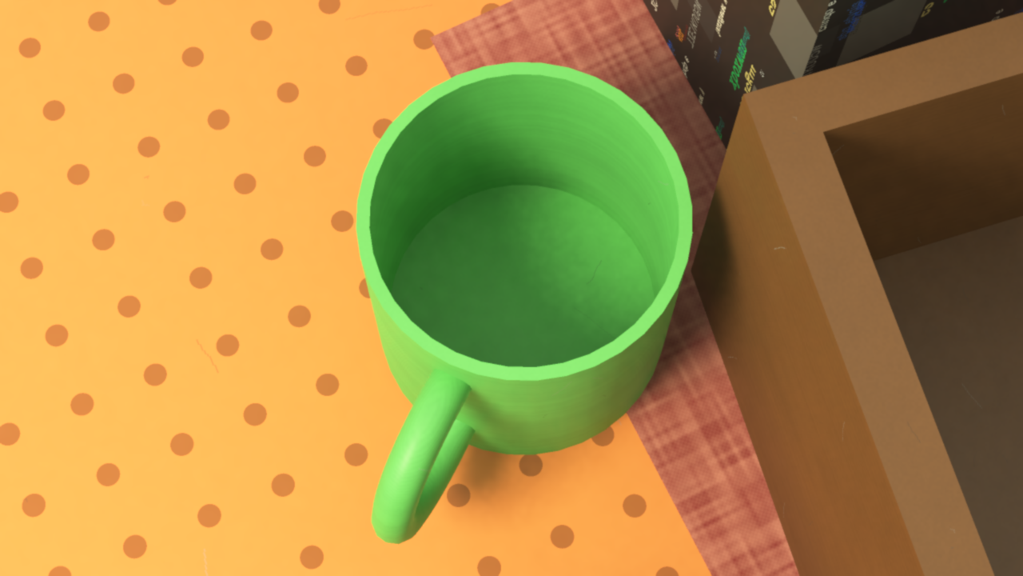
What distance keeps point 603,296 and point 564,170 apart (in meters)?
0.035

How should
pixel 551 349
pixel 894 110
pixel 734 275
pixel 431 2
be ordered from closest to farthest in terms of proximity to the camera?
pixel 894 110 → pixel 734 275 → pixel 551 349 → pixel 431 2

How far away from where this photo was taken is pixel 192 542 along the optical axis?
48.3cm

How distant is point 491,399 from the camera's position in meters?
0.435

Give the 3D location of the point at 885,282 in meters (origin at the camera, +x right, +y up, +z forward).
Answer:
(0.099, 0.001, 0.500)

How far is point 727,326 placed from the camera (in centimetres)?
47.7

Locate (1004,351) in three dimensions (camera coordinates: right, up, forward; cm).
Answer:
(12.8, -1.7, 49.4)

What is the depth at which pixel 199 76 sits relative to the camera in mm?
521

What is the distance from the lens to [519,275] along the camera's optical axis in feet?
1.638

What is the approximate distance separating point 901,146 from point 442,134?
111 millimetres

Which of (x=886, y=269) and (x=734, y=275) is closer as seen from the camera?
(x=734, y=275)

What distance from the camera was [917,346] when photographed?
49.5cm

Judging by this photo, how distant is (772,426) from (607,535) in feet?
0.179

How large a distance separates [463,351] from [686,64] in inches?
3.91

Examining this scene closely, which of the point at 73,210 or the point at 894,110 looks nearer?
the point at 894,110

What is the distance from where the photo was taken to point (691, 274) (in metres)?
0.504

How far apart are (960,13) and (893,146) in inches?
1.91

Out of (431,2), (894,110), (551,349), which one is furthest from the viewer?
(431,2)

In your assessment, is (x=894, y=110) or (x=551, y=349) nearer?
(x=894, y=110)

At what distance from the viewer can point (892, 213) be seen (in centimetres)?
46.2

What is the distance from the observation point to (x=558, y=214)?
0.504 meters

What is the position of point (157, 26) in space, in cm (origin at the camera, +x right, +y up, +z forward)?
(-9.8, 7.2, 52.5)

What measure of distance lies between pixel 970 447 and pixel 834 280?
0.423 ft
